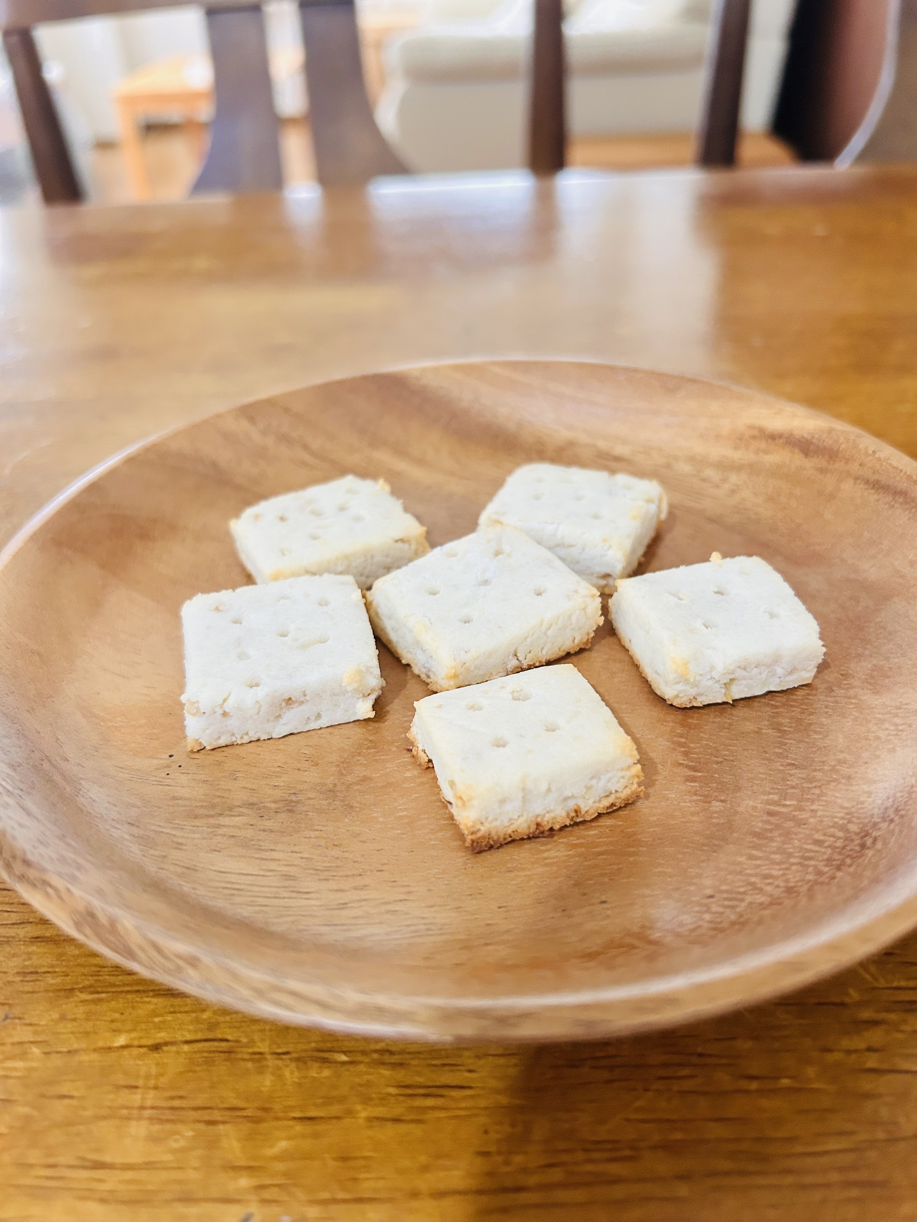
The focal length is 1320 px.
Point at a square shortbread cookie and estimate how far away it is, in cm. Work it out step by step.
Position in the image: (482, 610)
Edges: (372, 620), (599, 598)
Size in the image = √((599 − 372)² + (620 − 598)²) = 228 px
Real size ≈ 4.6 cm
Depth = focal length × real size / size in the image = 1320 × 4.6 / 228 = 26.6 cm
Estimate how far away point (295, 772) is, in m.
0.258
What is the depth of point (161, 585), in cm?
27.2
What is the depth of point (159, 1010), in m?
0.249
